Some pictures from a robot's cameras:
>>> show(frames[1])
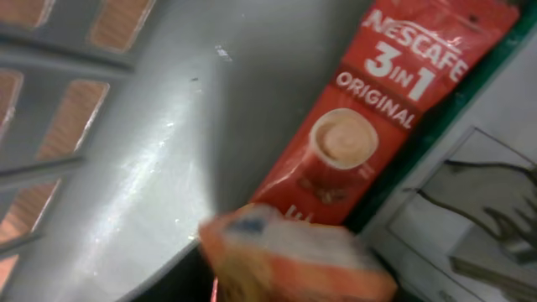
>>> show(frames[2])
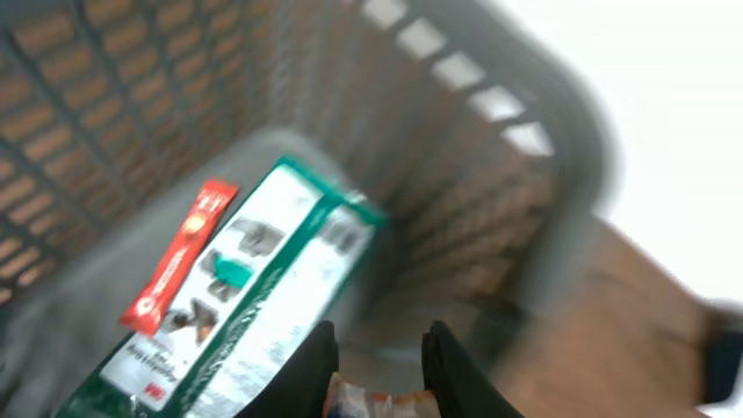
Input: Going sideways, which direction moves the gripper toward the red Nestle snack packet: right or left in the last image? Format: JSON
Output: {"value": "left"}
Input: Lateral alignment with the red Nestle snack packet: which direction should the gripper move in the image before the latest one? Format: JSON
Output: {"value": "right"}
